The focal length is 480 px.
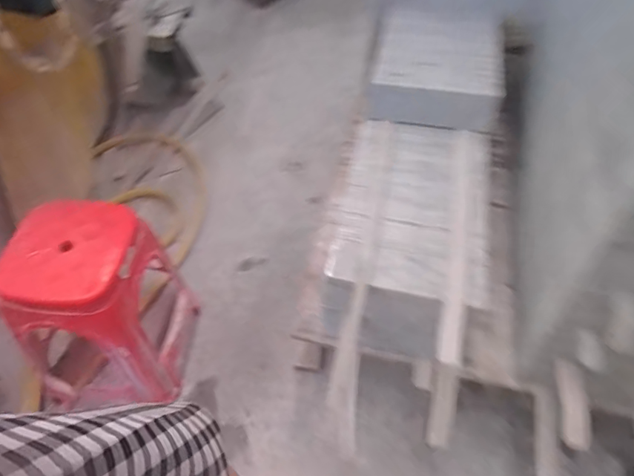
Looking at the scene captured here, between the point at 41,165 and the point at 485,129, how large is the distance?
1446 mm

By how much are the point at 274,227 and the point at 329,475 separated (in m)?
0.79

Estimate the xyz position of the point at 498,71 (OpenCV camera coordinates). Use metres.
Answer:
(0.456, -0.425, 1.289)

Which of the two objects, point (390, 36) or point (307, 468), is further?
point (390, 36)

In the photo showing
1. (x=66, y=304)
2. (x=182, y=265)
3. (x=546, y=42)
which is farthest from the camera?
(x=182, y=265)

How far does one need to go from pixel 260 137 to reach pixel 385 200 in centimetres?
114.0

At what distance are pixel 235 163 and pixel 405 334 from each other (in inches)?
44.68

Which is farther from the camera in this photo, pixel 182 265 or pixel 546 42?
pixel 182 265

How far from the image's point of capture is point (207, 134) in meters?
2.06

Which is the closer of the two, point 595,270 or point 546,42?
point 595,270

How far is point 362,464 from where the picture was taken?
3.909 feet

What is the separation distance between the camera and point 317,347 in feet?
4.40

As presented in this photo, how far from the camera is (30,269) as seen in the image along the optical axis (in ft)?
3.23

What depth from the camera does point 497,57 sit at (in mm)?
1313

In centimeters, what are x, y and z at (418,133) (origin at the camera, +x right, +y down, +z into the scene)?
(26.2, -27.7, 130.7)

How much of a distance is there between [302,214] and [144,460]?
1.46m

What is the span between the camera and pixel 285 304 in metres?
1.45

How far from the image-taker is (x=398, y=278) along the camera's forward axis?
3.307ft

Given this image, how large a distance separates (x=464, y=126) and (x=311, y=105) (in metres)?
1.04

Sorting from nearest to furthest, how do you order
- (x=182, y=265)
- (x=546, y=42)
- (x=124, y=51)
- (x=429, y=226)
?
(x=429, y=226), (x=546, y=42), (x=182, y=265), (x=124, y=51)

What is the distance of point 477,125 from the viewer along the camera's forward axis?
1.32 metres

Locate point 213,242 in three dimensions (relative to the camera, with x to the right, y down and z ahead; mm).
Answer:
(-372, 16, 1667)

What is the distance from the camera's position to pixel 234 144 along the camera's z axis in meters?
2.09
